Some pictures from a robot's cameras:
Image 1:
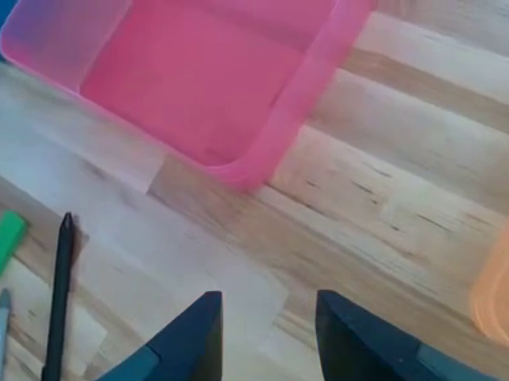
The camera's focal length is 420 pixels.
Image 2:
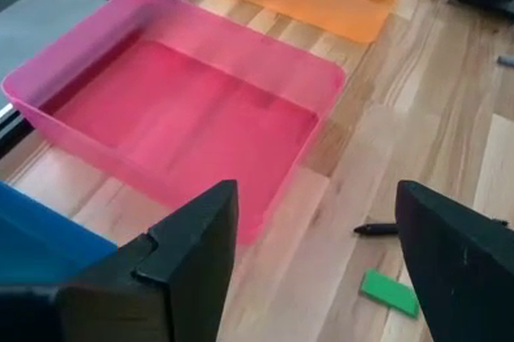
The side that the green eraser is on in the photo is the right.
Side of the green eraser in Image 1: left.
